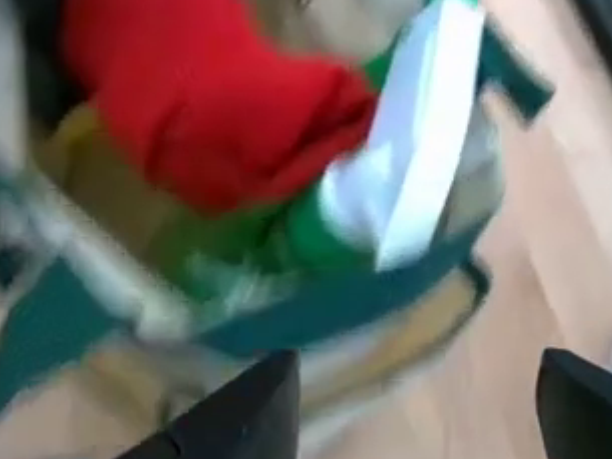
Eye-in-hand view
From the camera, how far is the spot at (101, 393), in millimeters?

Around 271 mm.

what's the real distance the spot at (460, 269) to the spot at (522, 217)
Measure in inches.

6.6 in

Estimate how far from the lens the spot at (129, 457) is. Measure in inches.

Roughly 2.7 in.

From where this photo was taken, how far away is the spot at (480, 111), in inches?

It's roughly 7.2 in from the lens.

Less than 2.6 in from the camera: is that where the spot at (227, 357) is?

no

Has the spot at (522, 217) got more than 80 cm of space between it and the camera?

no

